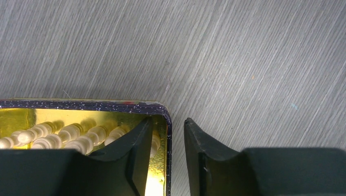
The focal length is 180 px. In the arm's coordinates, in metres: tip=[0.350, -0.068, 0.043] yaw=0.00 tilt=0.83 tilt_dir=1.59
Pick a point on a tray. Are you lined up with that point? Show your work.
Tray: pixel (81, 104)
Spot straight below the gripper: (167, 119)
Offset right in the image ≈ -0.079 m
Offset up in the image ≈ 0.014 m
Image right, in the arm's axes = (cos(yaw), sin(yaw)) = (cos(0.00), sin(0.00)) = (1.000, 0.000)
Image up, in the arm's axes = (-sin(yaw), cos(yaw)) = (0.000, 1.000)
Move = offset right × image right + offset up × image up = -0.079 × (1.000, 0.000) + 0.014 × (0.000, 1.000) = (-0.079, 0.014) m
Target = tip + move = (0.350, -0.068) + (-0.079, 0.014) = (0.271, -0.054) m
Distance to move = √((-0.079)² + 0.014²) = 0.080 m
Lined up (within 0.02 m)? 0.080 ≥ 0.02, so no
